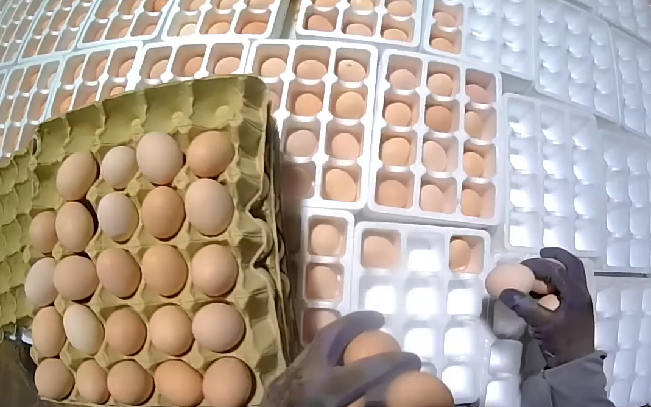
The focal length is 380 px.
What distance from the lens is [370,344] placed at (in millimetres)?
266

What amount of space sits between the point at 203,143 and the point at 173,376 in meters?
0.197

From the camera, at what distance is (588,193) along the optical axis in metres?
0.484

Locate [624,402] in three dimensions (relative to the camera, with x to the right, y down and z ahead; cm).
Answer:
(49.8, 33.2, 41.4)

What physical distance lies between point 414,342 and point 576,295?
247 millimetres

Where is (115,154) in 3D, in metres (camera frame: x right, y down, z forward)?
(-0.200, -0.051, 0.312)

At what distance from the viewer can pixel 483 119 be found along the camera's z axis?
51.4 centimetres

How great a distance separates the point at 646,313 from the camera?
1.434 ft

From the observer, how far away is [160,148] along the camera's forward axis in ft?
0.993

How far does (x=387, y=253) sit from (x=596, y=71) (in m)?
0.503

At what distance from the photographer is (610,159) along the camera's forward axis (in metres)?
0.486

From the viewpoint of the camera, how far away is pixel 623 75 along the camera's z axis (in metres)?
0.508

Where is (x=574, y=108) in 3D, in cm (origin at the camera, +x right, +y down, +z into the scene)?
(39.4, -17.0, 49.8)

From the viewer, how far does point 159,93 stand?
32.9 cm

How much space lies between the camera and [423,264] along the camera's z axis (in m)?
0.501
